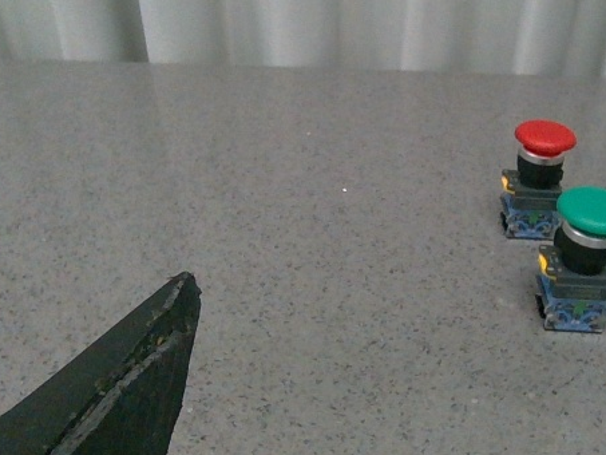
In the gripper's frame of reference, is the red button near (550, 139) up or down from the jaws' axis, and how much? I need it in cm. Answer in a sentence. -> For the arm to point straight at the red button near (550, 139), its up/down shift in the end effector's frame is 8.3 centimeters down.
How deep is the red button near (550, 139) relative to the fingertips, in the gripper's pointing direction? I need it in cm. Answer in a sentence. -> Ignoring sideways offset, the red button near (550, 139) is ahead of the fingertips along the gripper's pointing direction by 22.2 centimeters.
